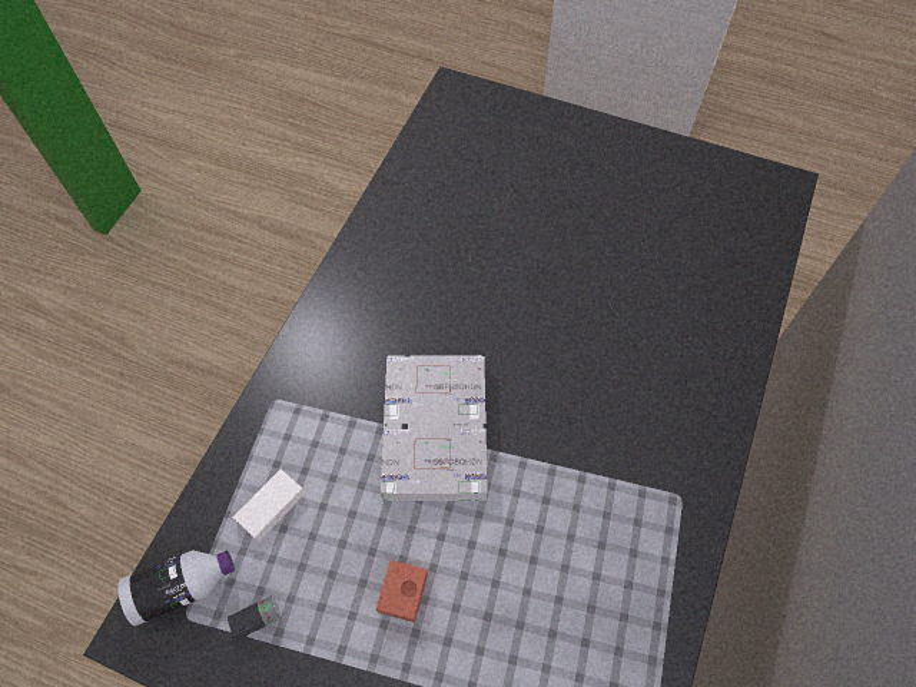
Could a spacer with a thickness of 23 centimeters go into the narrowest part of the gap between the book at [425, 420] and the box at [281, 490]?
no
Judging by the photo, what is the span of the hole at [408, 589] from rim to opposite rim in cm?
2
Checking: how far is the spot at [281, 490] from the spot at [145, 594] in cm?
22
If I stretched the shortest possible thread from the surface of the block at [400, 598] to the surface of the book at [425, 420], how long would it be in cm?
9
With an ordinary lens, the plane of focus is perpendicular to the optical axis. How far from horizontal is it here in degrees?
29
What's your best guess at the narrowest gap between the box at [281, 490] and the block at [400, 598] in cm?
17
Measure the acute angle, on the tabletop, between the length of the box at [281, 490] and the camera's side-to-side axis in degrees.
50
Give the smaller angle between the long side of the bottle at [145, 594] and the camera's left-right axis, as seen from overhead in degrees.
23
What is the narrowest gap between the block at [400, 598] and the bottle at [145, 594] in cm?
20
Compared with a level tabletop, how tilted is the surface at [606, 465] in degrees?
0
